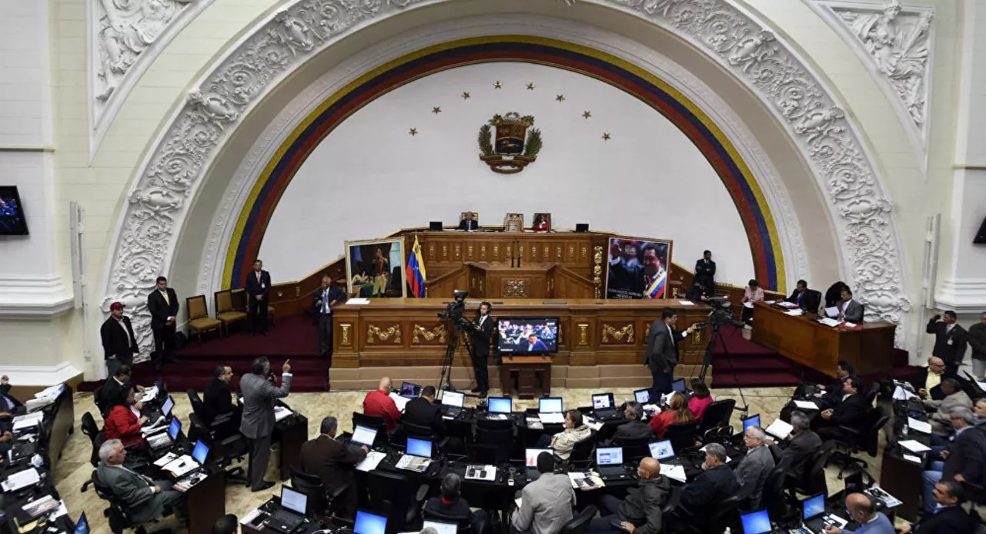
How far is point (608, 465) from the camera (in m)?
5.145
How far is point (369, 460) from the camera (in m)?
5.051
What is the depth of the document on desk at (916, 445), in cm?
563.7
